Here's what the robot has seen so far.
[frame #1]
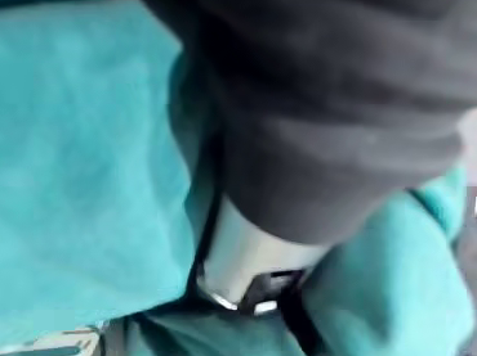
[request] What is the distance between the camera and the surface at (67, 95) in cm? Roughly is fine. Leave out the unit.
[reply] 6
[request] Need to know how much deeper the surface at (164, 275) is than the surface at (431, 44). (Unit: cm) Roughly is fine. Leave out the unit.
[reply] 2
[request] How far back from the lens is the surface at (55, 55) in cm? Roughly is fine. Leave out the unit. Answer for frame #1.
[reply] 6
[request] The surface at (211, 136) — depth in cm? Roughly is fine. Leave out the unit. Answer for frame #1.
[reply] 7
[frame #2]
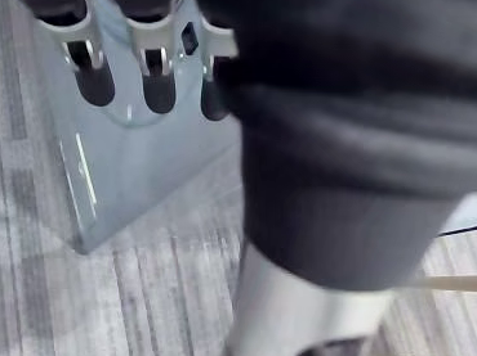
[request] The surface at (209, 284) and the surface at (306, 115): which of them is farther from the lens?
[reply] surface at (209, 284)
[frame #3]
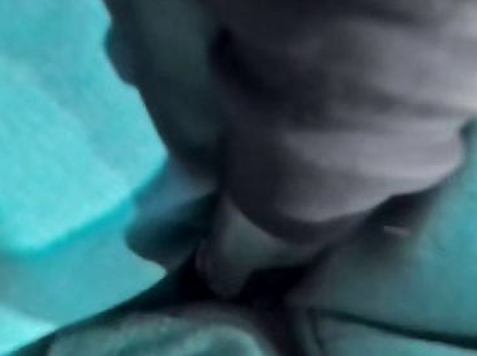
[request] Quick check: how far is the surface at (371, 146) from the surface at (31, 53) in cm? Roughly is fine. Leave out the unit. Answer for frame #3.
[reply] 6
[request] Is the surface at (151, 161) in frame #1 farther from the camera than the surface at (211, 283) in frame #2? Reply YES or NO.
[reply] NO
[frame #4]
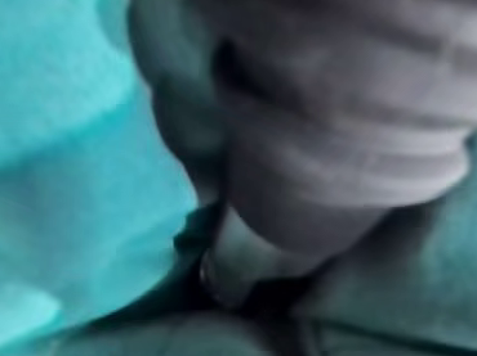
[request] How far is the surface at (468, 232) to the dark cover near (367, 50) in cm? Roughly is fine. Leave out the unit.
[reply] 4
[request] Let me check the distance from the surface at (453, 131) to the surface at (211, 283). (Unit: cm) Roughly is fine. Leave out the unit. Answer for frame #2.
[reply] 64
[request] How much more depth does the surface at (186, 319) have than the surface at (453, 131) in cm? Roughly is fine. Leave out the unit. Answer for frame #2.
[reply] 57
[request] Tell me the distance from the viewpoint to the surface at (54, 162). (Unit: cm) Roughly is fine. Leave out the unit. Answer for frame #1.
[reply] 6
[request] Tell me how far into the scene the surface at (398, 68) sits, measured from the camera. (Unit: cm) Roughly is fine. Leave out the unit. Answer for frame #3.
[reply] 6
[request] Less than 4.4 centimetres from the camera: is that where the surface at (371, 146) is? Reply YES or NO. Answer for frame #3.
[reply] NO
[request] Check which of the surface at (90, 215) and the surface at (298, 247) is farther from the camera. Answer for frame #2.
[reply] surface at (90, 215)
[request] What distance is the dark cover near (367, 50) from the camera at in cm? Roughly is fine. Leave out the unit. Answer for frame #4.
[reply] 5
